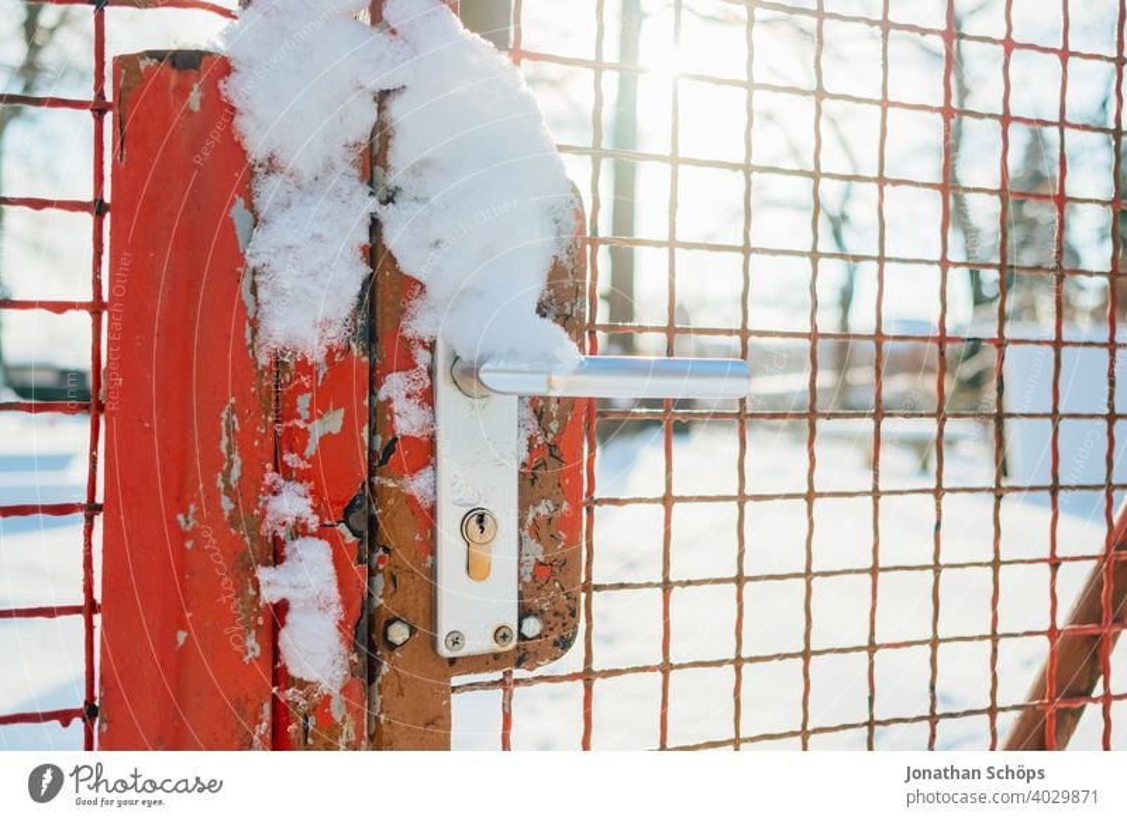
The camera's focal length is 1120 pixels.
What's the keyhole at <479, 543>'s width? In metres, please.

0.014 metres

is the red gate post at <183, 424> thinner than 0.05 metres across
(a) No (b) Yes

(a)

What's the lock plate at <471, 492>'s width?
(a) 0.065 metres (b) 0.029 metres (c) 0.043 metres

(c)

